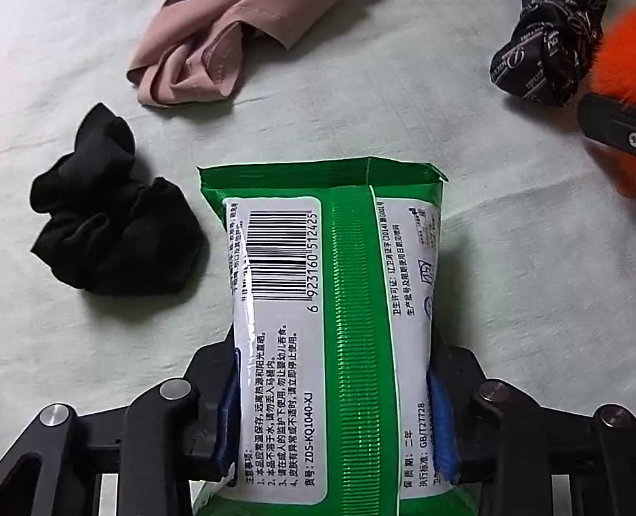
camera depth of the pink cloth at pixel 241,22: 15.2 cm
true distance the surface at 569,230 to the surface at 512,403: 7.2 cm
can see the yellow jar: N
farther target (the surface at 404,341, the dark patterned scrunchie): the dark patterned scrunchie
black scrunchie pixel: 112,212
